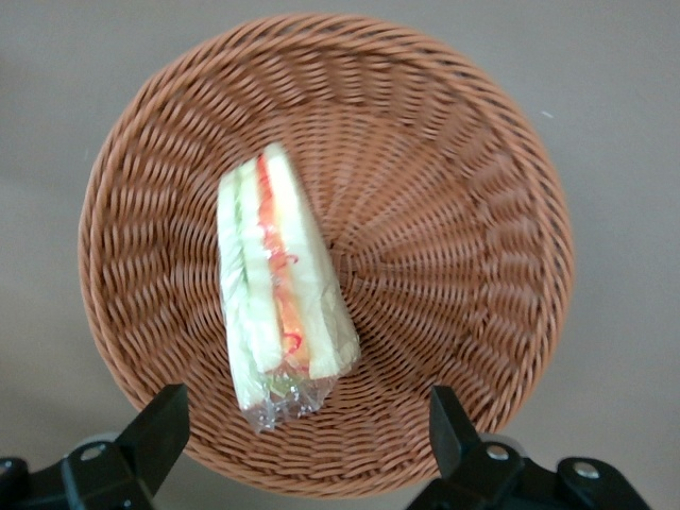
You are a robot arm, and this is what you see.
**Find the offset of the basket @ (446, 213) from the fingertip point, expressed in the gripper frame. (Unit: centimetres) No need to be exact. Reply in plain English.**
Approximately 8 cm to the right, 6 cm up and 12 cm forward.

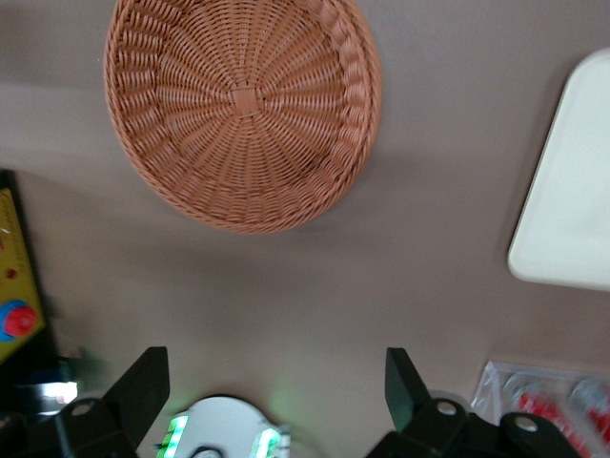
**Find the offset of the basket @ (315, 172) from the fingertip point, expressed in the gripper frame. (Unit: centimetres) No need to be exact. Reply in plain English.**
Approximately 2 cm to the right, 8 cm up and 30 cm forward.

